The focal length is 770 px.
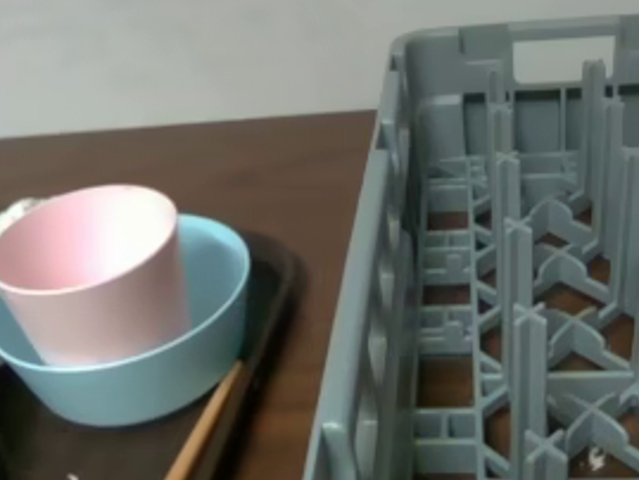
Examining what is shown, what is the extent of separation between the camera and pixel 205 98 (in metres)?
0.63

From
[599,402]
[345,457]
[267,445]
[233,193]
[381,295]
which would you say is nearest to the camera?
[345,457]

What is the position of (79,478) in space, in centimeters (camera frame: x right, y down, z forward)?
(-9.7, 9.7, 32.5)

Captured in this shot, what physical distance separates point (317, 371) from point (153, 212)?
105mm

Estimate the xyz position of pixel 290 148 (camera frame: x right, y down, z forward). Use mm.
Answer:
(-20, -68, 571)

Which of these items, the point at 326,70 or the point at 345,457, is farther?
the point at 326,70

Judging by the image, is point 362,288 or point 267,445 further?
point 267,445

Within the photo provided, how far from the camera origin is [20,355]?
33.4cm

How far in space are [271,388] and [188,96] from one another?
1.131ft

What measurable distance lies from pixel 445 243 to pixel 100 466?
0.672 feet

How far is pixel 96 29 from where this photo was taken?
2.020ft

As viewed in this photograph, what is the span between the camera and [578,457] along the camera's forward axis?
0.28 meters

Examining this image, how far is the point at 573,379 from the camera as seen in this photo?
303 millimetres

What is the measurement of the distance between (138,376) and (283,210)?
20.0 cm

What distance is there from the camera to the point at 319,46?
0.60 m

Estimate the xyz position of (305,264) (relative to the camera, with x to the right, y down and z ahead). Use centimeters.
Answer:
(-0.7, 1.4, 43.9)

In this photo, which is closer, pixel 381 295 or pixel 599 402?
pixel 381 295

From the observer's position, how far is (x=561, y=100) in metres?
0.45

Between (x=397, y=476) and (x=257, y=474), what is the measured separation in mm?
71

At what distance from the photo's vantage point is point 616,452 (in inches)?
10.95

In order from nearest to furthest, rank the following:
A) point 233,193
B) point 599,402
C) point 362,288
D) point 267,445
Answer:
point 362,288, point 599,402, point 267,445, point 233,193

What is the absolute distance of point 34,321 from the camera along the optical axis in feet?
0.99

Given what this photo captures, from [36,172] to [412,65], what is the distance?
0.31 metres
